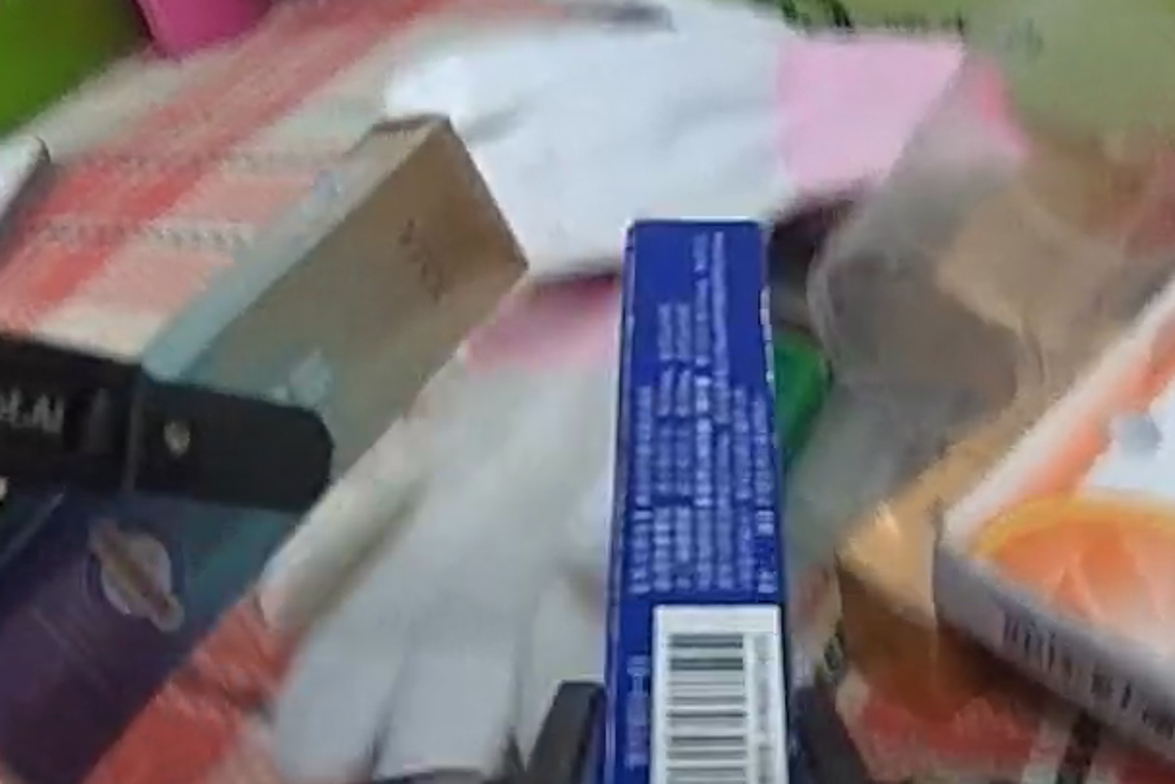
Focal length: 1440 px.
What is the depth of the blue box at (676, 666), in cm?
12.7
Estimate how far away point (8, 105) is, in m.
0.648
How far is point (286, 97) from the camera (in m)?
0.572
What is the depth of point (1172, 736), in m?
0.203
